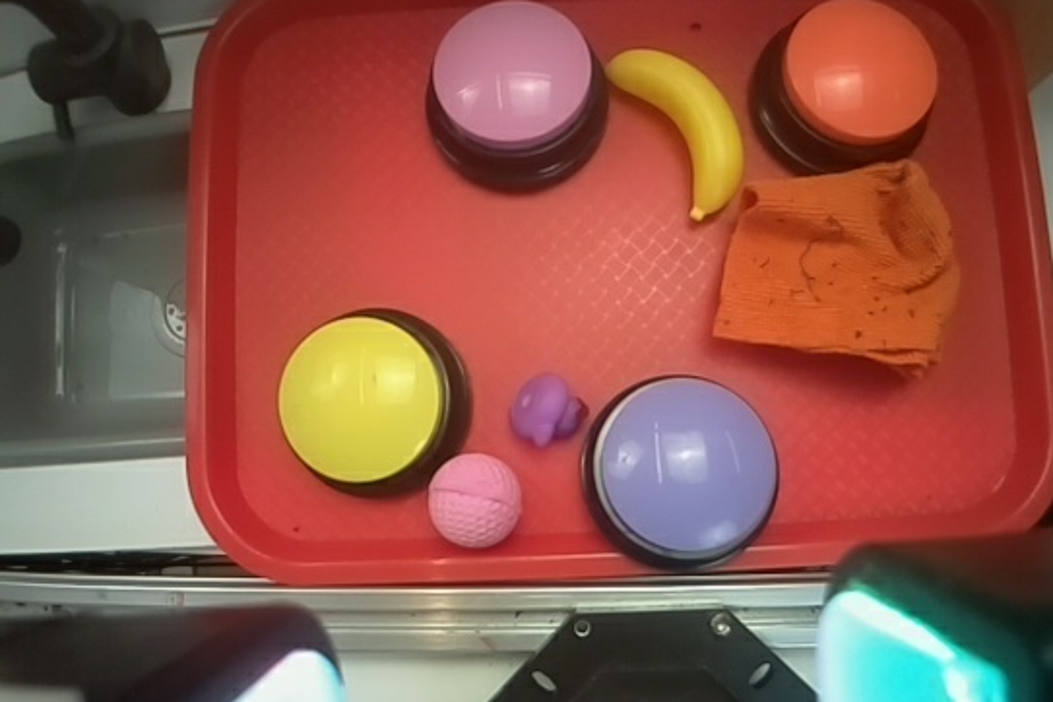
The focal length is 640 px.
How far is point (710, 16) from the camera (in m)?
0.32
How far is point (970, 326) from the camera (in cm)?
30.9
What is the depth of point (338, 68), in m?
0.32
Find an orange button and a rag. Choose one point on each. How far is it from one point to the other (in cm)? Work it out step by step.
Orange button: at (854, 70), depth ≈ 27.9 cm
Rag: at (846, 264), depth ≈ 28.5 cm
Difference in the image plane ≈ 8.8 cm
Depth difference = 28.5 − 27.9 = 0.6 cm
Straight-line distance = √(difference in the image plane² + depth difference²) = √(8.8² + 0.6²) = 8.8 cm
